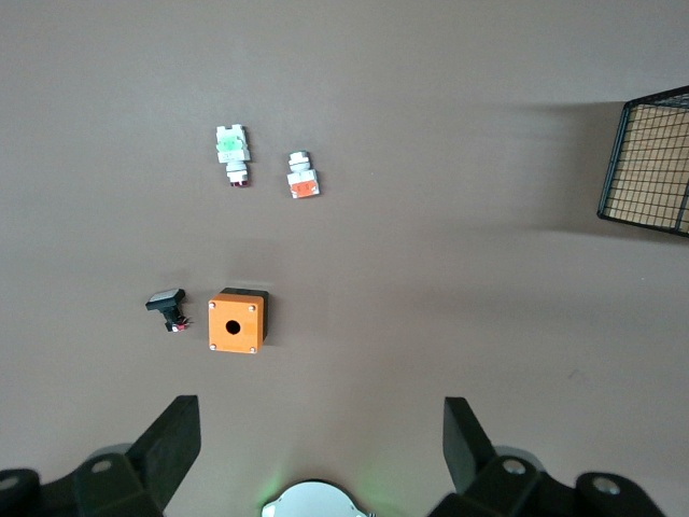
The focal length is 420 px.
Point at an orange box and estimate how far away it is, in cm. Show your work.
Position in the image: (238, 311)
Endpoints: (237, 351), (239, 289)
Size in the image = sqrt((239 - 237)**2 + (351 - 289)**2) = 62 px
Real size ~ 9.3 cm
Depth = focal length * real size / size in the image = 420 * 9.3 / 62 = 63.0 cm
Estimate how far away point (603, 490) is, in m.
0.09
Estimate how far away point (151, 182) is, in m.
0.62
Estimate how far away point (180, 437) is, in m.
0.13
